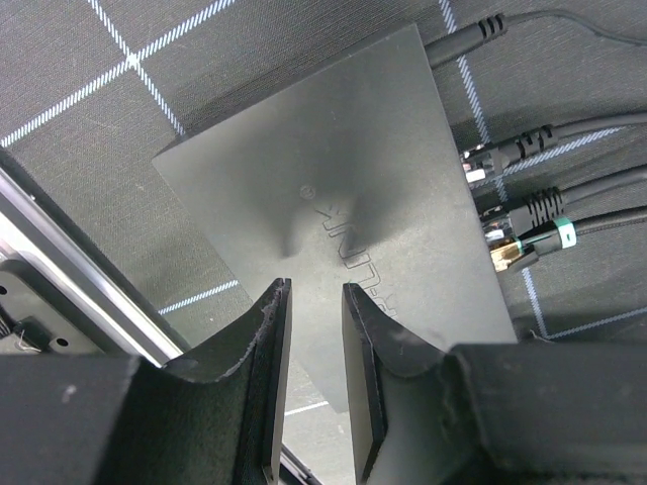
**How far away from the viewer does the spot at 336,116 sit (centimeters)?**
13.7

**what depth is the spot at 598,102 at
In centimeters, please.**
14.8

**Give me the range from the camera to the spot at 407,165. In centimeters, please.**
14.5

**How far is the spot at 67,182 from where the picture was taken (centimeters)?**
17.4

